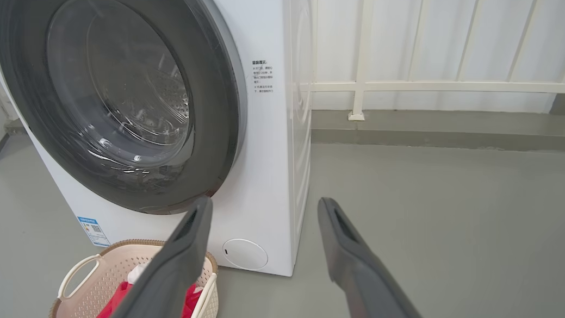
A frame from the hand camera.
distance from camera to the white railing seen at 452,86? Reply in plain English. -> From the lens, the white railing seen at 452,86 is about 48.6 in away.
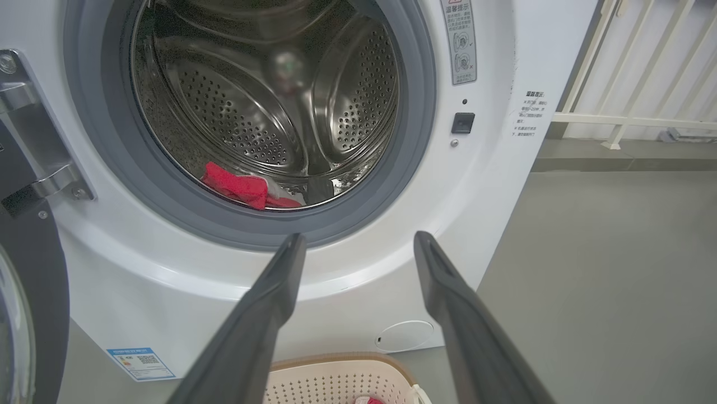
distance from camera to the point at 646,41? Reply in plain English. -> From the lens, the point at 646,41 is about 45.0 in away.
